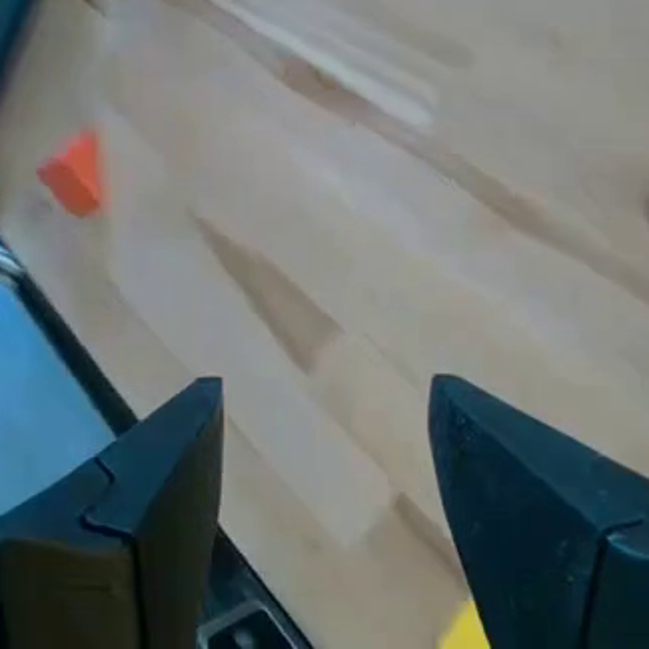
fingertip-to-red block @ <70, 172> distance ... 13.8 in.
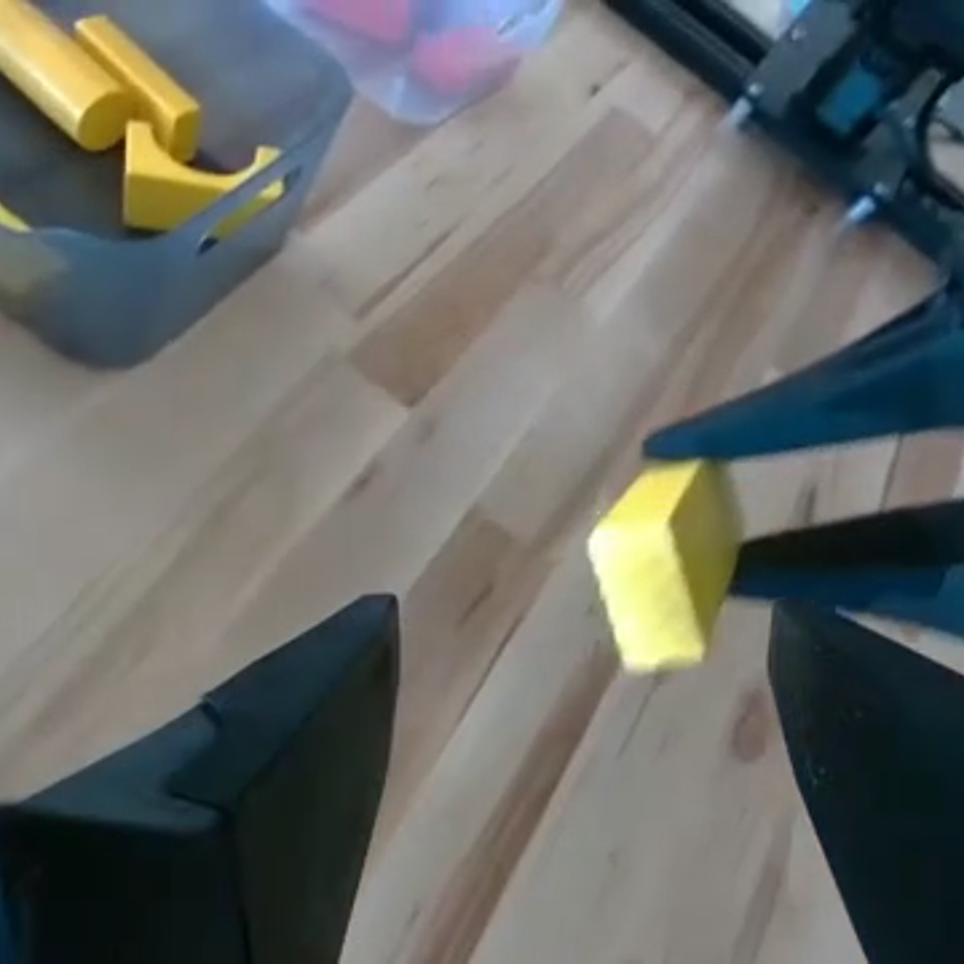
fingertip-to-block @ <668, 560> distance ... 1.3 in.
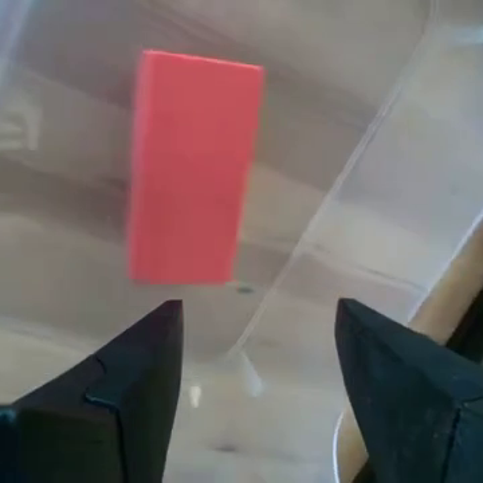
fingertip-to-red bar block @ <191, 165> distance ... 1.7 in.
